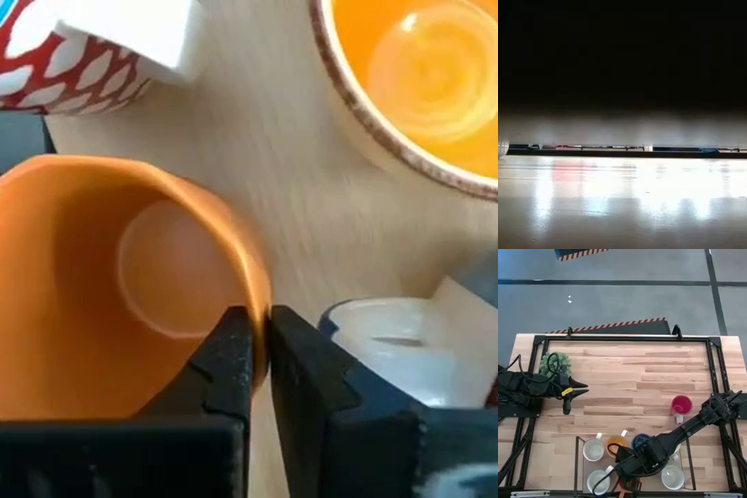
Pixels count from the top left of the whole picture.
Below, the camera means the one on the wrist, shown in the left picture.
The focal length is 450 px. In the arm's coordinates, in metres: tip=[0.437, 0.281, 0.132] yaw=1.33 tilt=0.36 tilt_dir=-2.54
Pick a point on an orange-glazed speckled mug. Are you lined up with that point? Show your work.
Orange-glazed speckled mug: at (486, 83)
Where the gripper would land: (298, 270)
Error right in the picture ≈ 0.065 m
Error up in the picture ≈ 0.072 m
Picture right, in the arm's axes = (cos(yaw), sin(yaw)) = (cos(1.33), sin(1.33)) = (0.238, 0.971)
Picture up, in the arm's axes = (-sin(yaw), cos(yaw)) = (-0.971, 0.238)
Move = error right · picture right + error up · picture up = 0.065 · (0.238, 0.971) + 0.072 · (-0.971, 0.238) = (-0.054, 0.080) m
Goal = tip + move = (0.437, 0.281) + (-0.054, 0.080) = (0.383, 0.361) m
Distance to move = √((-0.054)² + 0.080²) = 0.097 m
Lined up (within 0.02 m)? 0.097 ≥ 0.02, so no
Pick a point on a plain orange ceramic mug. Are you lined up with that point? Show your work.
Plain orange ceramic mug: at (92, 283)
Where the gripper would land: (298, 270)
Error right in the picture ≈ -0.065 m
Error up in the picture ≈ 0.001 m
Picture right, in the arm's axes = (cos(yaw), sin(yaw)) = (cos(1.33), sin(1.33)) = (0.238, 0.971)
Picture up, in the arm's axes = (-sin(yaw), cos(yaw)) = (-0.971, 0.238)
Move = error right · picture right + error up · picture up = -0.065 · (0.238, 0.971) + 0.001 · (-0.971, 0.238) = (-0.016, -0.063) m
Goal = tip + move = (0.437, 0.281) + (-0.016, -0.063) = (0.421, 0.218) m
Distance to move = √((-0.016)² + (-0.063)²) = 0.065 m
Lined up (within 0.02 m)? 0.065 ≥ 0.02, so no
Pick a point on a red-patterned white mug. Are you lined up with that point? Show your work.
Red-patterned white mug: at (3, 55)
Where the gripper would land: (298, 270)
Error right in the picture ≈ -0.056 m
Error up in the picture ≈ 0.062 m
Picture right, in the arm's axes = (cos(yaw), sin(yaw)) = (cos(1.33), sin(1.33)) = (0.238, 0.971)
Picture up, in the arm's axes = (-sin(yaw), cos(yaw)) = (-0.971, 0.238)
Move = error right · picture right + error up · picture up = -0.056 · (0.238, 0.971) + 0.062 · (-0.971, 0.238) = (-0.074, -0.040) m
Goal = tip + move = (0.437, 0.281) + (-0.074, -0.040) = (0.363, 0.241) m
Distance to move = √((-0.074)² + (-0.040)²) = 0.084 m
Lined up (within 0.02 m)? 0.084 ≥ 0.02, so no
